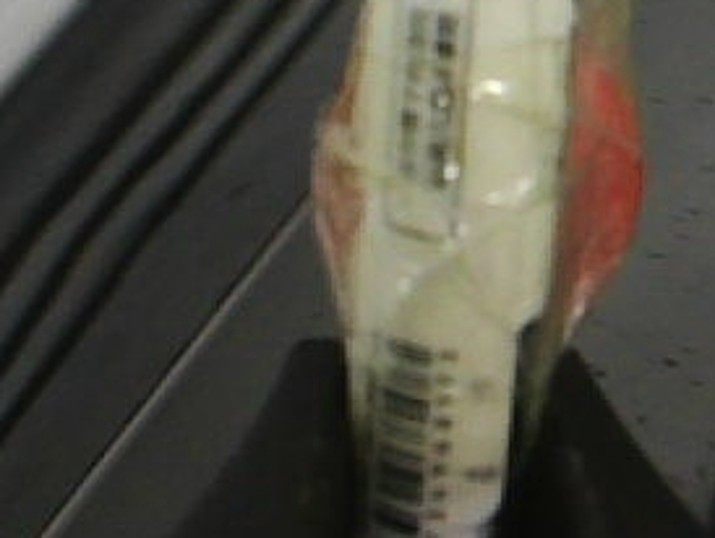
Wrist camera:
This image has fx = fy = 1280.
How far does the spot at pixel [421, 343] lie from the point of view of this shot?
=> 0.095 m or so.
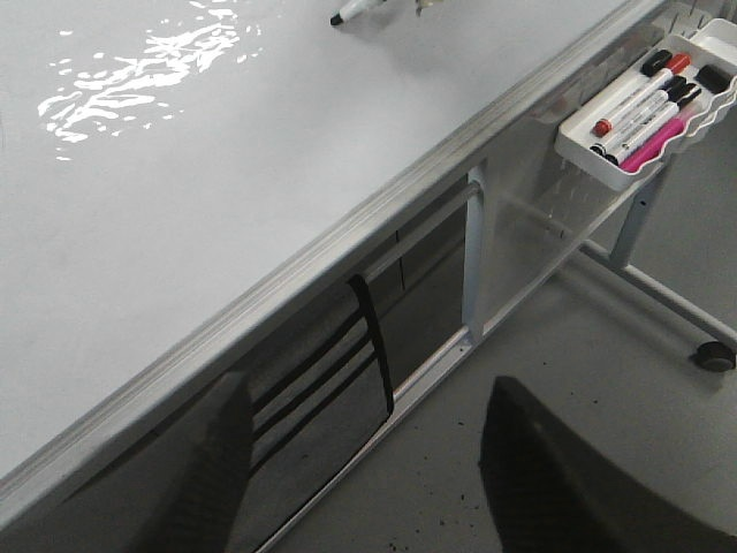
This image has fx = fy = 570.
How far does the spot at pixel [15, 25] lie from the point of view of this shot?
=> 0.246 m or so.
